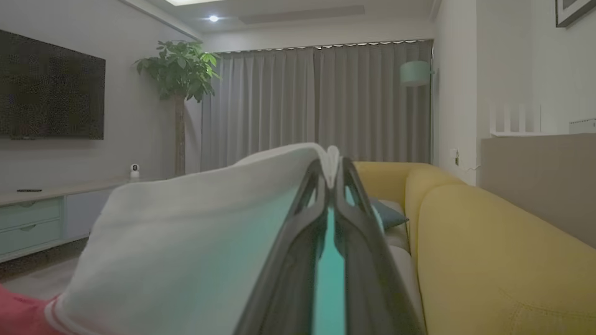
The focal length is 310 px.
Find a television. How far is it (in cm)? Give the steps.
Location: (17, 82)
Opposite edges: (16, 139), (17, 34)
Size in the image = √((17 − 16)² + (139 − 34)²) = 105 px
Real size ≈ 73.3 cm
Distance from the camera = focal length × real size / size in the image = 310 × 73.3 / 105 = 216.4 cm
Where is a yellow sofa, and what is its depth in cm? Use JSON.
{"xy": [521, 255], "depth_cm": 50.6}
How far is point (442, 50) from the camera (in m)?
2.939
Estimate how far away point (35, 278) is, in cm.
181.4
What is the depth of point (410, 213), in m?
1.745
